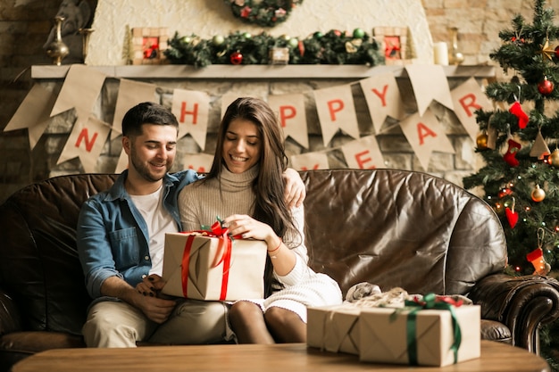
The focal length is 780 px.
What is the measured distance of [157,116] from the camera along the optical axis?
2.76 meters

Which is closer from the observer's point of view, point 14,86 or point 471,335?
point 471,335

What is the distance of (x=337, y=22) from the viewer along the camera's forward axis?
454 cm

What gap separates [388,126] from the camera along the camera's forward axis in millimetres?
4523

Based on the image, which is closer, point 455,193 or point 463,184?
point 455,193

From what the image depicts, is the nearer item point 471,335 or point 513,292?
point 471,335

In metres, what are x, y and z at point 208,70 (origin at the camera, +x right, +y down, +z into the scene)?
(-0.40, -0.64, 4.35)

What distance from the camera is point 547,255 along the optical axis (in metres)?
3.56

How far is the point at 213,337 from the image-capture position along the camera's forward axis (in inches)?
94.7

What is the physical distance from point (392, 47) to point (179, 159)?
4.59 ft

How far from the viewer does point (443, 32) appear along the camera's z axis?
4980mm

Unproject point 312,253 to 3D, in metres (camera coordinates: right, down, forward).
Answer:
(0.13, 0.26, 3.03)

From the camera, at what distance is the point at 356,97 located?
14.6 feet

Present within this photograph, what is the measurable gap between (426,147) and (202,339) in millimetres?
2386

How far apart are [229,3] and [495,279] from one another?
2372mm

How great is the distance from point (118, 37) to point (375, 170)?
200cm

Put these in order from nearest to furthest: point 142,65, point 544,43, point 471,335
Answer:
point 471,335
point 544,43
point 142,65

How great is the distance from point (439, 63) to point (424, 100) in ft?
1.09

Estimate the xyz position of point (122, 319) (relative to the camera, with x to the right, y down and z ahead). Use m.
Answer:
(-0.48, 0.41, 2.40)

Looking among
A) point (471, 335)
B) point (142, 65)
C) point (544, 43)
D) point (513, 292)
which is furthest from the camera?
point (142, 65)

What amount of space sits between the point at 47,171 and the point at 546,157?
2.81m

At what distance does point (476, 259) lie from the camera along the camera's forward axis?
3.03 m

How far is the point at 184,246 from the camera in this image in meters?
2.20
